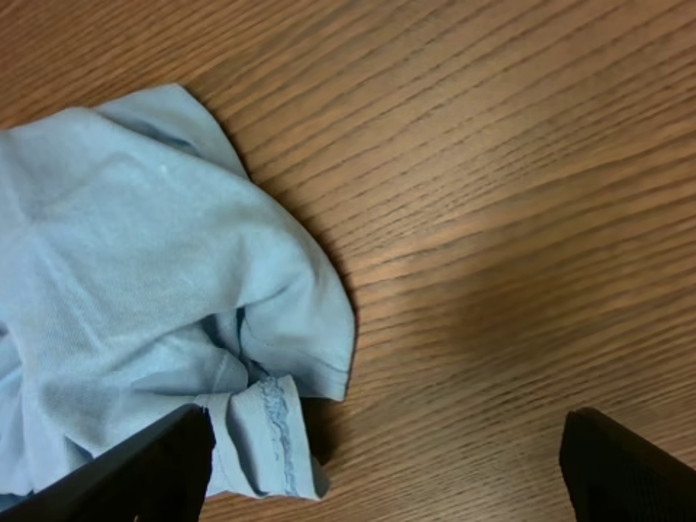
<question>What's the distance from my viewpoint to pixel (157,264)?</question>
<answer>8.5 inches</answer>
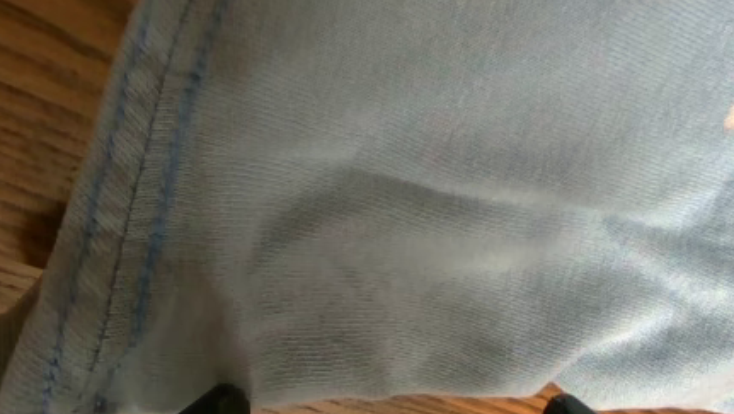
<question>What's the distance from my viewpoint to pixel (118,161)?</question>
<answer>3.8 inches</answer>
